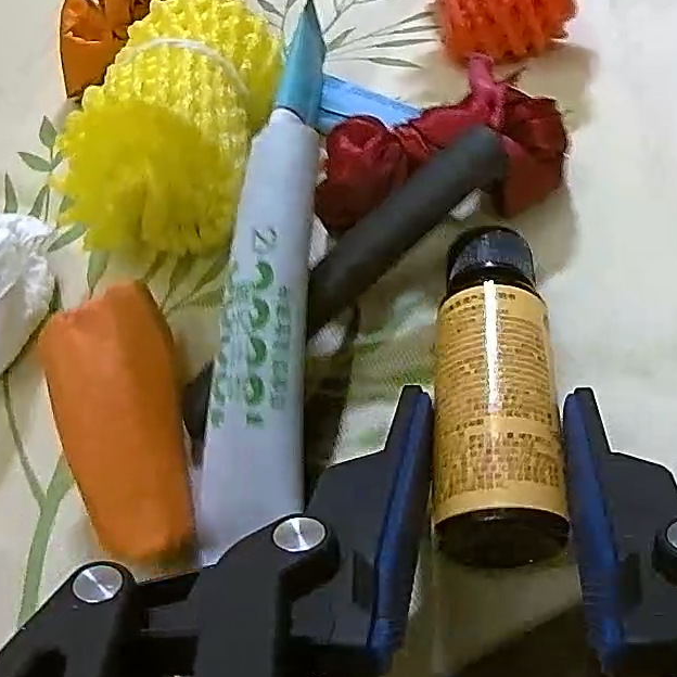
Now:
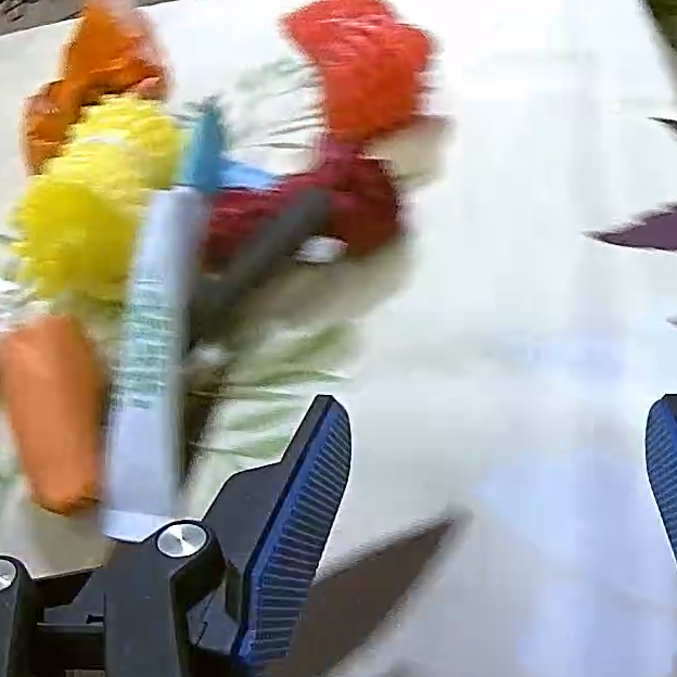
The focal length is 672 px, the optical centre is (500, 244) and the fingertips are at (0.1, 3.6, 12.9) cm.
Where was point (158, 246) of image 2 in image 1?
[275, 195]
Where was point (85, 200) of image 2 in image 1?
[156, 123]
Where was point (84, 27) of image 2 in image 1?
out of view
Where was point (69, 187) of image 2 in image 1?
[137, 105]
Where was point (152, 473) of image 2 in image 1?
[270, 506]
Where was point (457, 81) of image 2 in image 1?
[596, 8]
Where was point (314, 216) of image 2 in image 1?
[480, 166]
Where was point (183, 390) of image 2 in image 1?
[302, 390]
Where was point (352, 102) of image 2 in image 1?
[489, 21]
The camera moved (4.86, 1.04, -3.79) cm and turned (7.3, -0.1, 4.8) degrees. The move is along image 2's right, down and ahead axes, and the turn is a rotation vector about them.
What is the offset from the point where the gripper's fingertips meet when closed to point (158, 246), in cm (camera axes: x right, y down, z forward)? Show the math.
Match in image 1: (275, 195)
Lens distortion: too large to triangulate
Estimated depth ≈ 16.6 cm
Right of the camera ≈ -9.3 cm
Down from the camera ≈ 0.1 cm
From the fingertips = (right, down, depth) - fingertips = (-9.3, 0.1, 16.6) - (0.1, 3.6, 12.9) = (-9.4, -3.5, 3.7) cm
Between the fingers? no
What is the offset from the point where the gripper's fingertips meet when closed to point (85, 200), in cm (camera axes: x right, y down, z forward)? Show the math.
Match in image 1: (156, 123)
Lens distortion: too large to triangulate
Estimated depth ≈ 17.5 cm
Right of the camera ≈ -12.6 cm
Down from the camera ≈ -1.4 cm
From the fingertips = (right, down, depth) - fingertips = (-12.6, -1.4, 17.5) - (0.1, 3.6, 12.9) = (-12.7, -5.0, 4.6) cm
Between the fingers? no
